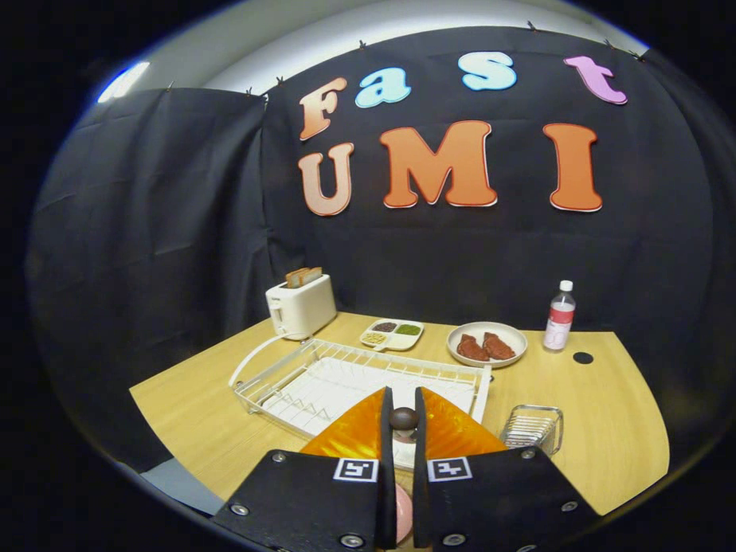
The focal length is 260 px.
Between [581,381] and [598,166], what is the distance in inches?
24.21

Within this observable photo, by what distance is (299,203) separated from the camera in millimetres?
1011

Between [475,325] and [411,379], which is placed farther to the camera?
[475,325]

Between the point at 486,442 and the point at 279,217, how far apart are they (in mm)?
1142

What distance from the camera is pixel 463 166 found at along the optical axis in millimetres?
634

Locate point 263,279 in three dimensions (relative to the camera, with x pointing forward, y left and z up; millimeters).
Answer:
(1099, 468, -14)

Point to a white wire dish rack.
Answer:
(330, 368)

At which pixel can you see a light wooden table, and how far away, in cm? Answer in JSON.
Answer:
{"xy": [601, 400], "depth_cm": 27.3}

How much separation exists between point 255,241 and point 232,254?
0.124m

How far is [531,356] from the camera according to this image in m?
0.484

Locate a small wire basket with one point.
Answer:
(533, 427)

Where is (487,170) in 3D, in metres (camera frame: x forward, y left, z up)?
(0.601, -0.314, 0.335)

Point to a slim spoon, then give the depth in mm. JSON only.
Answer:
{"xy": [403, 419], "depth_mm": 101}

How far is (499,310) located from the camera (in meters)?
0.695

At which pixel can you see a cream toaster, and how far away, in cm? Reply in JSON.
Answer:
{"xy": [300, 306], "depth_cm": 66.6}

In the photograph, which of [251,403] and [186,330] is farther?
[186,330]

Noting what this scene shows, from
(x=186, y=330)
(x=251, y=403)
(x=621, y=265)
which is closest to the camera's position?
(x=251, y=403)

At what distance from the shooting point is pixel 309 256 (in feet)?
3.498

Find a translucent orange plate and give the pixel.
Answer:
(454, 427)

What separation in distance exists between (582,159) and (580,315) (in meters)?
0.507

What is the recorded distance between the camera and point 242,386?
384mm

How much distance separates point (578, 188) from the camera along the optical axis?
0.475 m

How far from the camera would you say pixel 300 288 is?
67.8cm
